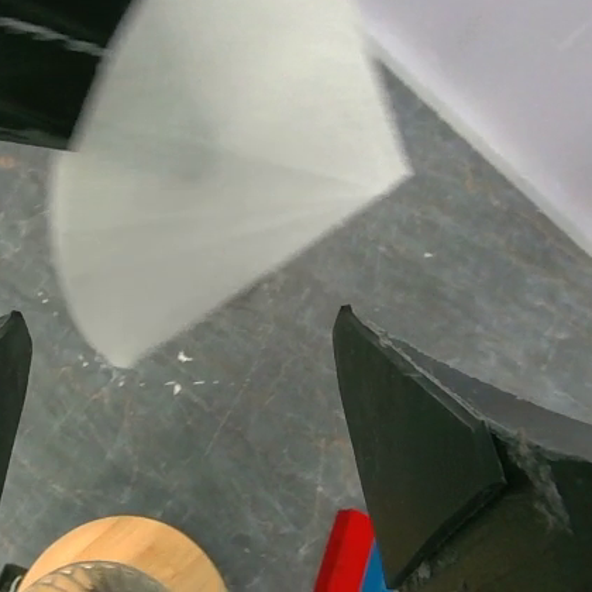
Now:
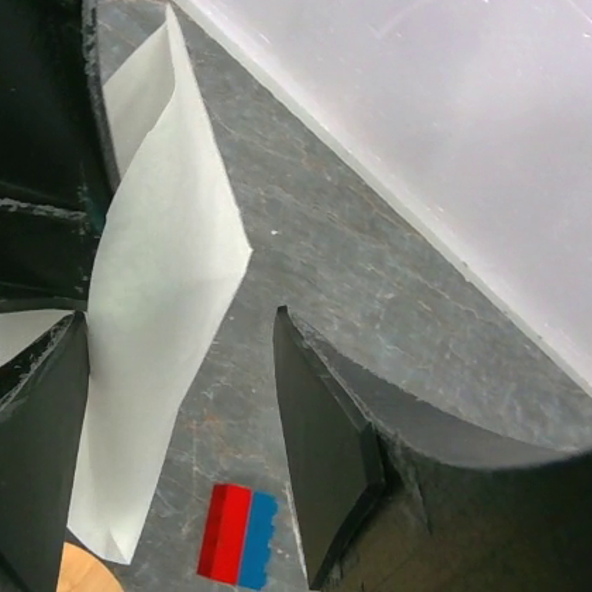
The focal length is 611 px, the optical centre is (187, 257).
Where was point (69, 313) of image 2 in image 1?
moved
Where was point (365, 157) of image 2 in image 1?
[542, 182]
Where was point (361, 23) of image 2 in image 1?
[542, 34]
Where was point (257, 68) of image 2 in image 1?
[422, 87]
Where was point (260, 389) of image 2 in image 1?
hidden
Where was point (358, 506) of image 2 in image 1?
on the gripper
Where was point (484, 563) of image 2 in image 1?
on the gripper
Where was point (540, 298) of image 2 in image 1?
out of view
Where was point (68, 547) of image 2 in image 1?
[175, 533]
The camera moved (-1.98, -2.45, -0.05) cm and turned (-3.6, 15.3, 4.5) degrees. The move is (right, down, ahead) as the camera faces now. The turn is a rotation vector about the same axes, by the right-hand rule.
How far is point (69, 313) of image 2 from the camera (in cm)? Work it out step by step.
Match in image 1: it moved, so can't triangulate
Estimated depth ≈ 14.4 cm
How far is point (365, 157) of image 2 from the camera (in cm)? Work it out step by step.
Match in image 1: (542, 182)
Lens distortion: small
Without the rotation = (542, 182) rotated by (3.6, -15.3, -4.5) degrees = (344, 133)
Parallax in y = 133 - 157 = -24 px
Pixels from centre = 133 - 257 = -124 px
Depth = (focal length * move down - pixels from centre * move ahead) / parallax = (611 * (-2.45) - (-124) * (-0.05)) / (-24) = (-1496.95 - 6.2) / (-24) = -1503.15 / (-24) = 62.6 cm
